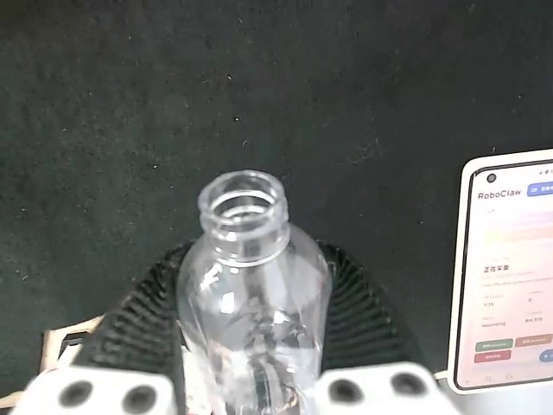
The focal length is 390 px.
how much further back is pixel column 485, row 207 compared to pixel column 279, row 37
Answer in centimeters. Approximately 2.9 centimetres
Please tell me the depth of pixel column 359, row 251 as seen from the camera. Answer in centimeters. Approximately 22.7 centimetres
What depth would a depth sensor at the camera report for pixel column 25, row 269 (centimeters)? Approximately 22.4 centimetres
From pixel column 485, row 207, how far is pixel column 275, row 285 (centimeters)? Approximately 16.0 centimetres
